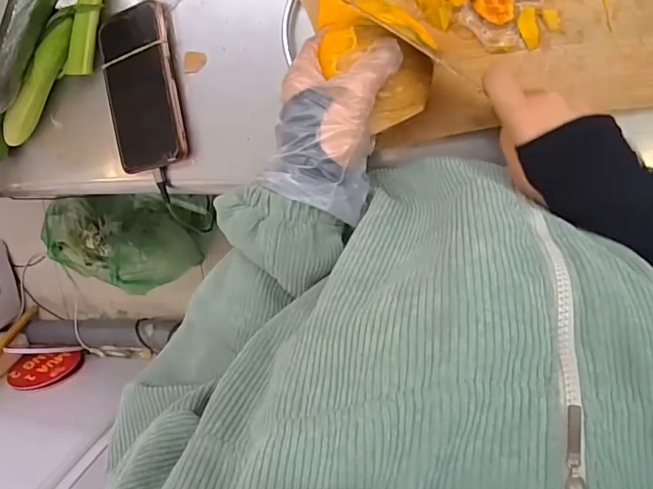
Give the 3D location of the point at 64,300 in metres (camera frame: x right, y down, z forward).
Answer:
(-0.973, 0.175, 1.718)

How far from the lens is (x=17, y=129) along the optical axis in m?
0.49

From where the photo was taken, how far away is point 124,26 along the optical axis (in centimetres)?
50.2

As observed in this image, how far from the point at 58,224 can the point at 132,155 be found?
0.89m

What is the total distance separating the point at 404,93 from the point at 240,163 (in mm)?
180

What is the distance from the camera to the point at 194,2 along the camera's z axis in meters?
0.44

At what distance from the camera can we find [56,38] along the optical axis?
1.456 ft

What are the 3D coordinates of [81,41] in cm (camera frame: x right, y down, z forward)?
(-24.2, -21.3, 44.5)

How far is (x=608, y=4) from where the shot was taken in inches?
13.20

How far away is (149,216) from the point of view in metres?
1.30

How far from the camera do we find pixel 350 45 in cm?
35.1

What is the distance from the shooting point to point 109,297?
1.68m

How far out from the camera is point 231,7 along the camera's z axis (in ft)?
1.40

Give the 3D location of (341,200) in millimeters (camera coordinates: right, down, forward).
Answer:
(10, -30, 342)
